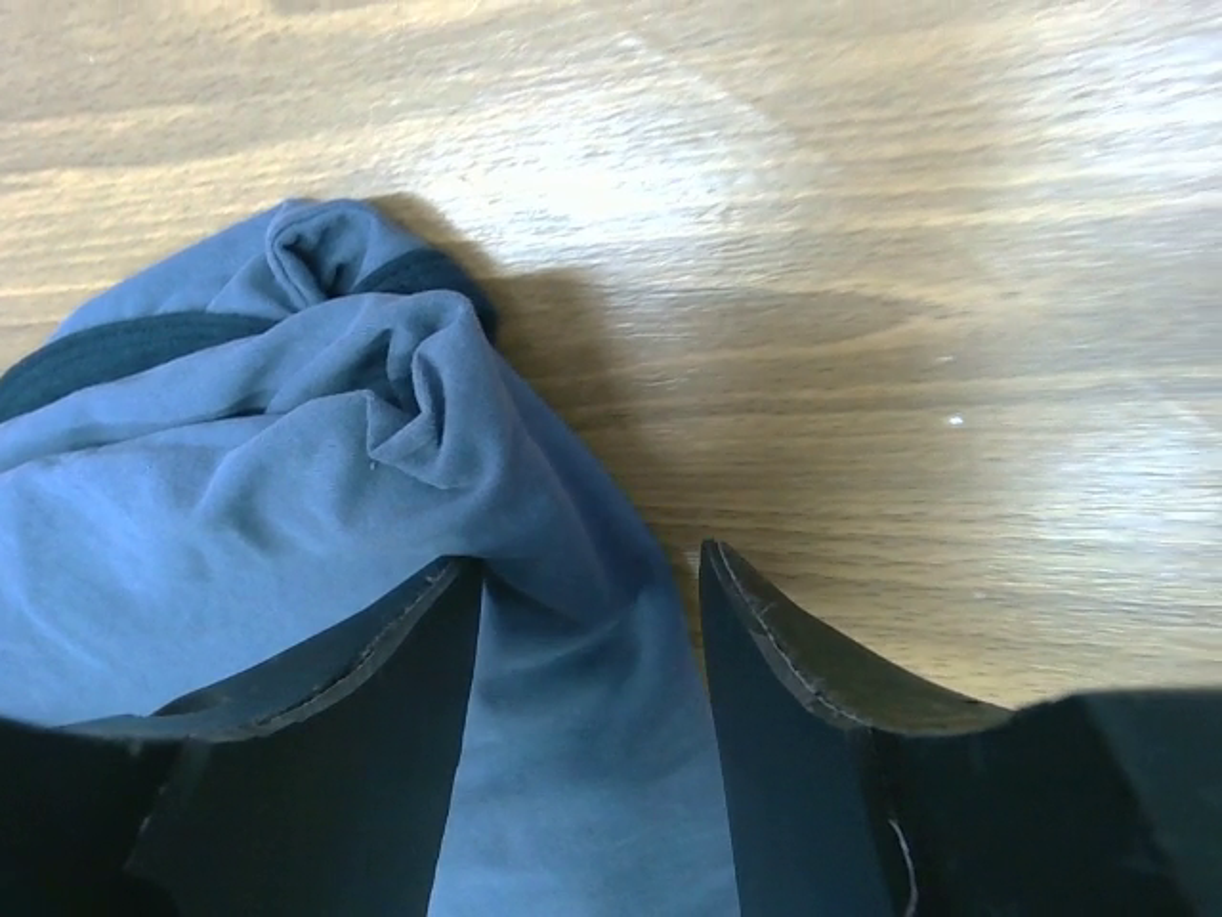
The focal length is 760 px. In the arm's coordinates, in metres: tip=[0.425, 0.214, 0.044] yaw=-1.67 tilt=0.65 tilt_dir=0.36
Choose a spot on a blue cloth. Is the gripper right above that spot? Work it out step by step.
Blue cloth: pixel (205, 505)
Where the gripper would land: (588, 561)
Error right in the picture ≈ -0.074 m
Error up in the picture ≈ 0.011 m
Picture right, in the arm's axes = (cos(yaw), sin(yaw)) = (cos(-1.67), sin(-1.67)) = (-0.099, -0.995)
Picture up, in the arm's axes = (-sin(yaw), cos(yaw)) = (0.995, -0.099)
Move = error right × picture right + error up × picture up = -0.074 × (-0.099, -0.995) + 0.011 × (0.995, -0.099) = (0.018, 0.073) m
New position = tip + move = (0.425, 0.214) + (0.018, 0.073) = (0.443, 0.287) m
Distance to move = √(0.018² + 0.073²) = 0.075 m
Lined up (within 0.02 m)? 0.075 ≥ 0.02, so no
